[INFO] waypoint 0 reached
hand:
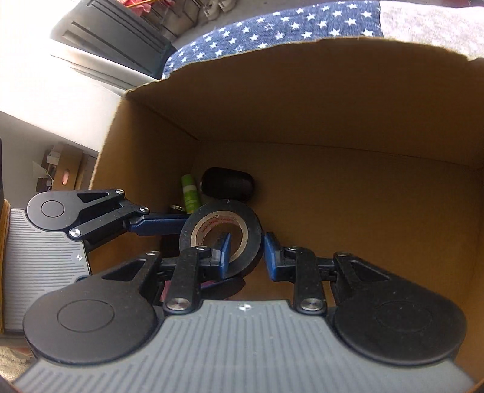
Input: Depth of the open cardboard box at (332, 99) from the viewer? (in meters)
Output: 0.128 m.
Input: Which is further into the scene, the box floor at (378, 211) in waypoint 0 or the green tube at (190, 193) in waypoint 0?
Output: The green tube.
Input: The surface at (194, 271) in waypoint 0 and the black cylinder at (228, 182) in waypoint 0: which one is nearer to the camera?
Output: The surface at (194, 271) in waypoint 0.
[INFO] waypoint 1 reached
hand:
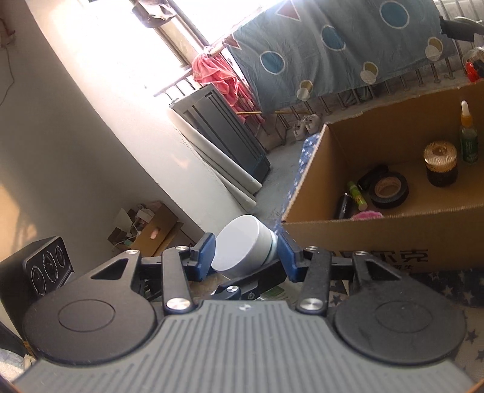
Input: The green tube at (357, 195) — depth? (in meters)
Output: 0.347 m.
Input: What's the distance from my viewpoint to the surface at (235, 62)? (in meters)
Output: 1.841 m.
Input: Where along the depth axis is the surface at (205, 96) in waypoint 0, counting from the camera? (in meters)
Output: 0.167 m.
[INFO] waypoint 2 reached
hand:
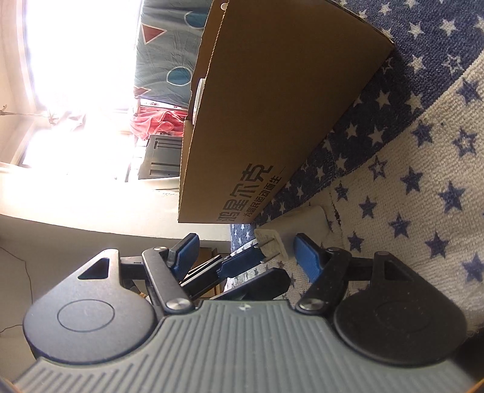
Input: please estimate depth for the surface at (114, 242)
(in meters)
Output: 1.090 m.
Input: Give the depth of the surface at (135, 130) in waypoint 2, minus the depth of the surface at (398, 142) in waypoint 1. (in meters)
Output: 1.804 m.
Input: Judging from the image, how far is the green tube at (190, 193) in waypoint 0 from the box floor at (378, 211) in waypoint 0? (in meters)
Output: 0.180 m.
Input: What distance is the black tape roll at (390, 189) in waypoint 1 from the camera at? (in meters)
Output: 0.316 m.
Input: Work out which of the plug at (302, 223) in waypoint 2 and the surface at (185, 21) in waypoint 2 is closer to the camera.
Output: The plug at (302, 223) in waypoint 2.
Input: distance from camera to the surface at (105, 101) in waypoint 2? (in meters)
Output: 2.055 m.
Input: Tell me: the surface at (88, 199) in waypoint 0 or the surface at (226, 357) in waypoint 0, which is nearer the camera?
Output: The surface at (226, 357) in waypoint 0.
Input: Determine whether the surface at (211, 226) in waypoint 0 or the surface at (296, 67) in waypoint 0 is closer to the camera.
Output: The surface at (296, 67) in waypoint 0.
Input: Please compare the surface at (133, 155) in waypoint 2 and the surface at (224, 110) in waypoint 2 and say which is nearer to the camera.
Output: The surface at (224, 110) in waypoint 2.
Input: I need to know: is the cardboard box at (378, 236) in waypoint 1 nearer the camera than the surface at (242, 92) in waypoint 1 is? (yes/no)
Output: Yes.
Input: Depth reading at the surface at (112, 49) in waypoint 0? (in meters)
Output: 0.865 m.
